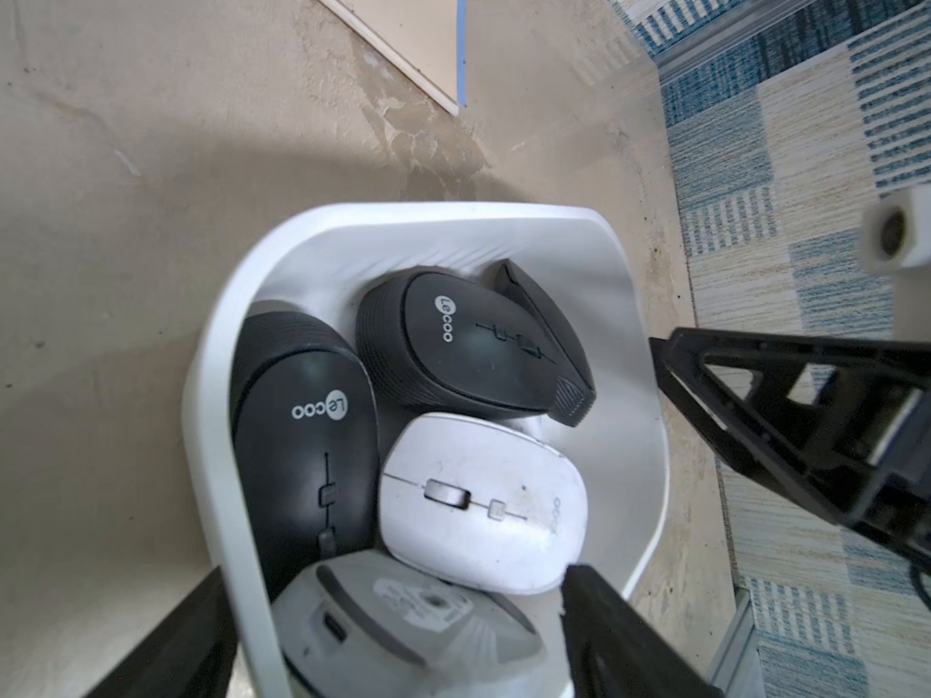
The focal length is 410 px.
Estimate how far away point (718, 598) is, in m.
0.47
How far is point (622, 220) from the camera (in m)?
0.42
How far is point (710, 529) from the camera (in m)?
0.49
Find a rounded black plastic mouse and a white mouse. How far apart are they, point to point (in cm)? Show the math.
Rounded black plastic mouse: pixel (453, 350), depth ≈ 14.9 cm
White mouse: pixel (482, 496), depth ≈ 13.0 cm
Difference across the image ≈ 4.4 cm
Depth difference = 14.9 - 13.0 = 1.9 cm
Straight-line distance = √(difference across the image² + depth difference²) = √(4.4² + 1.9²) = 4.8 cm
